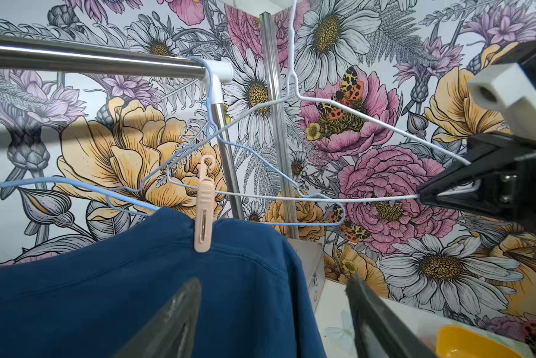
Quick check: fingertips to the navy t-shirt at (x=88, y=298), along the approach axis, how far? That'd be 4.0 cm.
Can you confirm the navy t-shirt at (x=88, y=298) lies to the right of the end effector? No
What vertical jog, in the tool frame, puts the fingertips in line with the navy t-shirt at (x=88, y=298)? The gripper should go 6.6 cm down.
